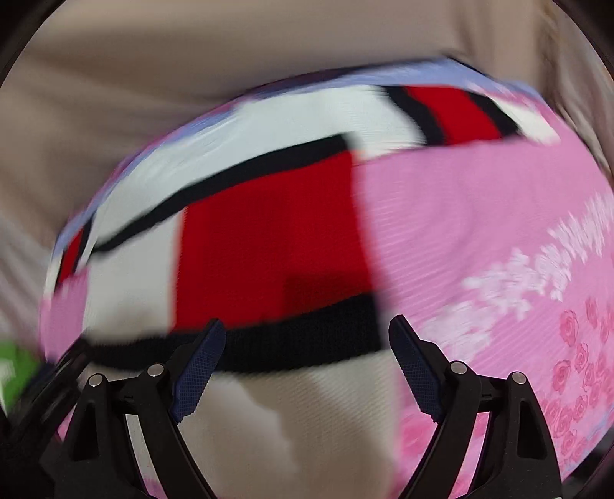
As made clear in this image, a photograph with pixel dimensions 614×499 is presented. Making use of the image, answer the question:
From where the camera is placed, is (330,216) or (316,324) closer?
(316,324)

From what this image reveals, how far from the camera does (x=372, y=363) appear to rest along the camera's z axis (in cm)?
12.7

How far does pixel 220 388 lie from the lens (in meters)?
0.137

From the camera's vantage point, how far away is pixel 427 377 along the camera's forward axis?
0.231 ft

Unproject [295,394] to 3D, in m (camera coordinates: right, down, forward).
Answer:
(-0.007, 0.083, 0.126)

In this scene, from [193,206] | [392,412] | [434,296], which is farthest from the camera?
[193,206]

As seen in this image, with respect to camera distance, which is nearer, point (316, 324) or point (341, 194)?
point (316, 324)

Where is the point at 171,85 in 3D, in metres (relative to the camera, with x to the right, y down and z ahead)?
(-0.268, -0.339, 0.314)

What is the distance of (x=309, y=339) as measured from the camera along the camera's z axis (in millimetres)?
140

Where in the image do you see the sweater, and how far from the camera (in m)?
[269, 238], 0.184 m

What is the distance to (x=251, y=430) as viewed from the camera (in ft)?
0.389

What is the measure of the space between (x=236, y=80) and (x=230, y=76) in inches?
0.79

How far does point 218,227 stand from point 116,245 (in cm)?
19.6

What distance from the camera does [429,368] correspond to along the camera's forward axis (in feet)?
0.232

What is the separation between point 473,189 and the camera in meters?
0.163

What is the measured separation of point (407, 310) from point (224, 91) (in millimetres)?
515

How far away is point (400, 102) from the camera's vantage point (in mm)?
245

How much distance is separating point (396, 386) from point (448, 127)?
0.265 metres
